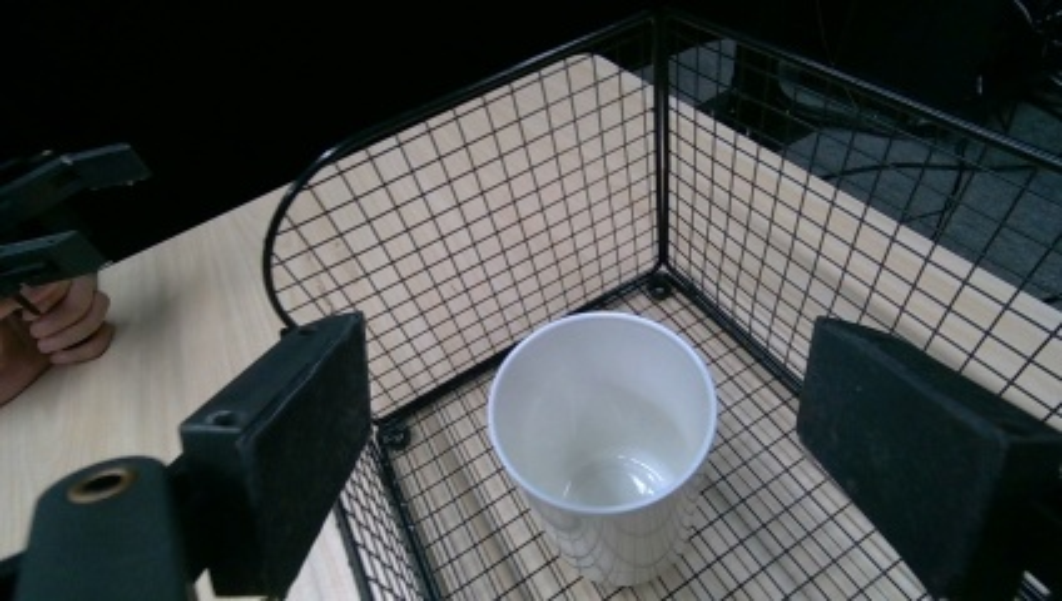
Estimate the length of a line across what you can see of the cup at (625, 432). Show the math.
Physical size ≈ 6.9 cm
Opposite edges: (527, 499), (708, 377)
Apparent size = √((708 − 527)² + (499 − 377)²) = 218 px
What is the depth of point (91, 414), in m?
0.36
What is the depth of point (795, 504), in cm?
24.4
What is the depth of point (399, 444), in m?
0.30
